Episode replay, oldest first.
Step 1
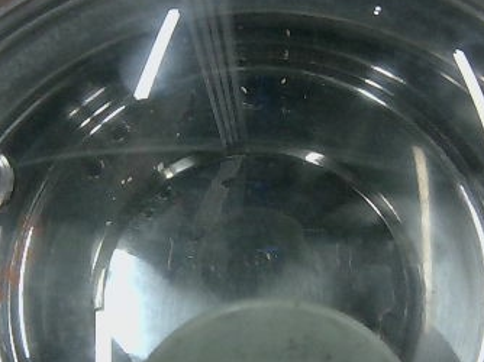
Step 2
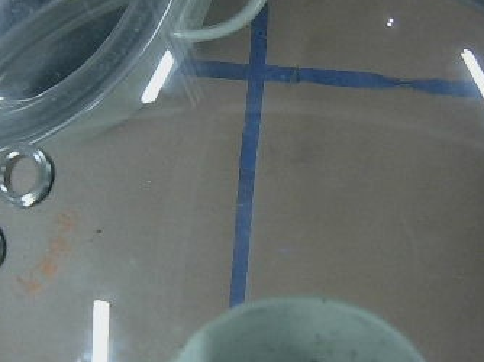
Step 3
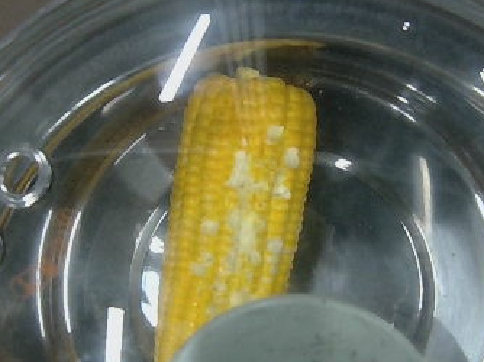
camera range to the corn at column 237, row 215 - 23.7 cm
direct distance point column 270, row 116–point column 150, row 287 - 9.4 cm
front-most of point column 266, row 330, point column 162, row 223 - point column 266, row 330
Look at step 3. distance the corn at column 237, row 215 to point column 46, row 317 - 8.2 cm
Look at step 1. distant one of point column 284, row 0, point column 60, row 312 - point column 60, row 312
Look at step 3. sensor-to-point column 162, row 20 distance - 20.3 cm
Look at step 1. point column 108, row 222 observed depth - 24.7 cm
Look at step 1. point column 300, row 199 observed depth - 26.2 cm
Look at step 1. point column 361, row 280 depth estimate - 26.7 cm
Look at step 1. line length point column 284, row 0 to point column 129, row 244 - 11.7 cm
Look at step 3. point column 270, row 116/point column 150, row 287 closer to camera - point column 270, row 116
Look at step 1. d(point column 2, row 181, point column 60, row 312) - 6.9 cm
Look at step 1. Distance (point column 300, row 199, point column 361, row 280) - 4.1 cm
